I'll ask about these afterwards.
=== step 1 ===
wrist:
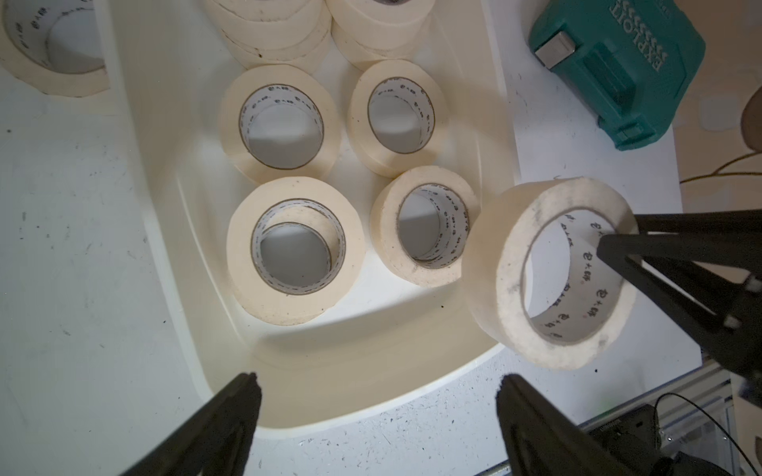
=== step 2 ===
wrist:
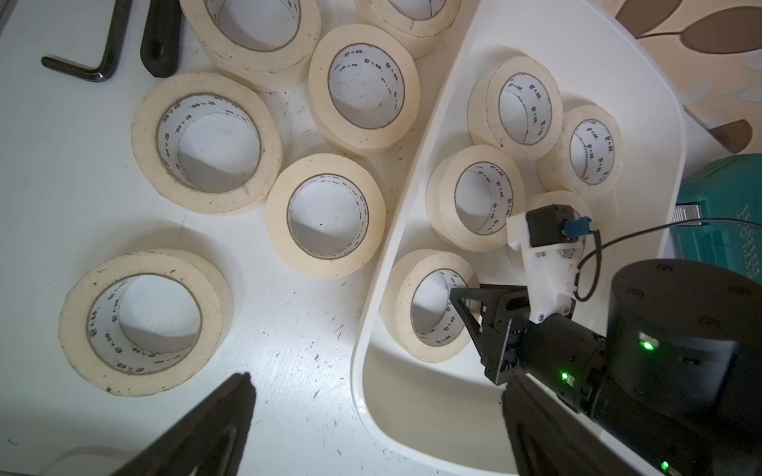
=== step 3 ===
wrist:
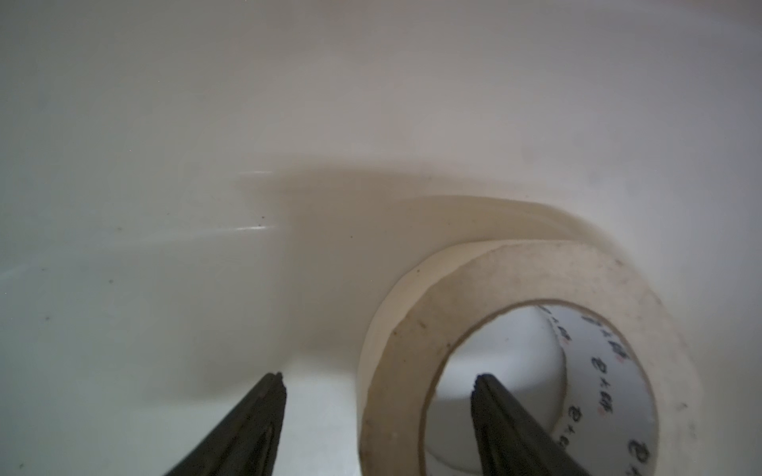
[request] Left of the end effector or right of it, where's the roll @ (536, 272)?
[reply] right
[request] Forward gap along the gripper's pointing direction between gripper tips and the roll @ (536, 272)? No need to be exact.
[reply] 0.01 meters
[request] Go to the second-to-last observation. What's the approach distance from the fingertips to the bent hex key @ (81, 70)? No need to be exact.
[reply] 0.20 meters
